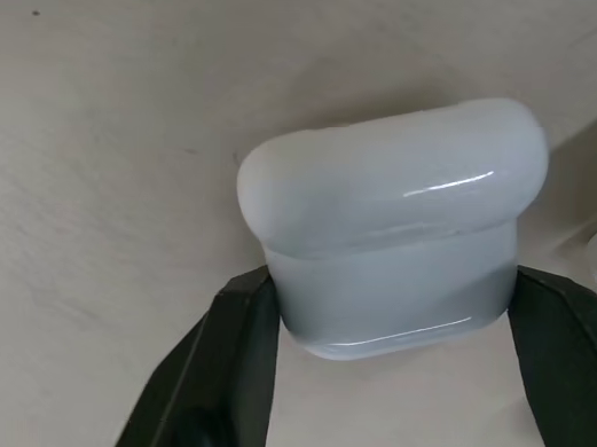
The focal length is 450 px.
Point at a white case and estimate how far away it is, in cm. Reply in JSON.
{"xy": [390, 256], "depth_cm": 8.1}
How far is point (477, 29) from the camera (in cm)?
8.1
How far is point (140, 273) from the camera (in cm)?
10.0
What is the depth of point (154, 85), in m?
0.080
